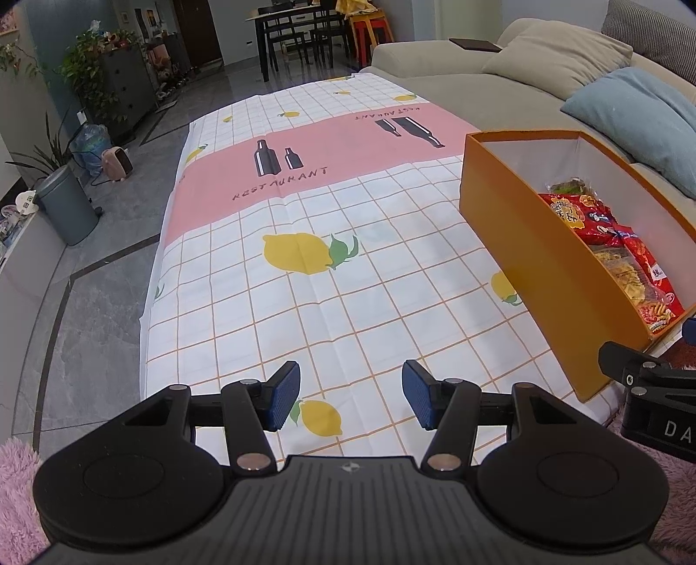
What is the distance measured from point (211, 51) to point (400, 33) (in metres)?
3.668

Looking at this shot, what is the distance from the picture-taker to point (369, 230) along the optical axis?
41.2cm

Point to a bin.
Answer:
[65,209]

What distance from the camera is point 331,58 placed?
2.932m

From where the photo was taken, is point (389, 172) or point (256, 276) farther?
point (389, 172)

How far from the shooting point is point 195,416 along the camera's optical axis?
8.7cm

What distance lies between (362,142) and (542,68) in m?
0.732

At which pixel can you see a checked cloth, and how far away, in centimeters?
(305, 304), 34.4 centimeters

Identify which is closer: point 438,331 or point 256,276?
point 438,331

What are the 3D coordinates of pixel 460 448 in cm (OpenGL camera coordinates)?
(2.5, -3.6, -6.4)

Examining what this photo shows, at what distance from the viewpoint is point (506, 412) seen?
89 millimetres

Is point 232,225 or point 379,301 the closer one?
point 379,301

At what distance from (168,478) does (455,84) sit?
1.094m

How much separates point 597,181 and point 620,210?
5.7 cm

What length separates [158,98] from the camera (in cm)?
306.7

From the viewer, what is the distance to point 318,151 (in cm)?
57.6

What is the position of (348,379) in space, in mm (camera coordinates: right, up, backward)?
(-1, -80, -286)

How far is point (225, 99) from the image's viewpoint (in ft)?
8.238

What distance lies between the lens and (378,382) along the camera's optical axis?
281 mm
